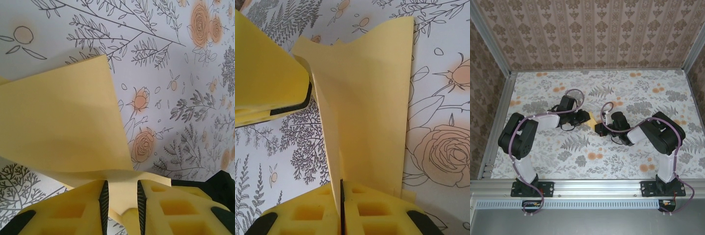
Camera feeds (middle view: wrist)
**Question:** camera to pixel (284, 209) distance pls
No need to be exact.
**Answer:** The camera sees pixel (284, 209) at a depth of 6 cm.

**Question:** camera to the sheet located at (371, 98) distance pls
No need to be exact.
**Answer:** The camera sees the sheet located at (371, 98) at a depth of 12 cm.

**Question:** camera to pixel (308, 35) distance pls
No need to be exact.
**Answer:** The camera sees pixel (308, 35) at a depth of 19 cm.

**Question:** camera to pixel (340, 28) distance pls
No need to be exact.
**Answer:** The camera sees pixel (340, 28) at a depth of 16 cm.

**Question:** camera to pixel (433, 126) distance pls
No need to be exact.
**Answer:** The camera sees pixel (433, 126) at a depth of 9 cm.

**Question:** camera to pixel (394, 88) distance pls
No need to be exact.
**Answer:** The camera sees pixel (394, 88) at a depth of 11 cm.

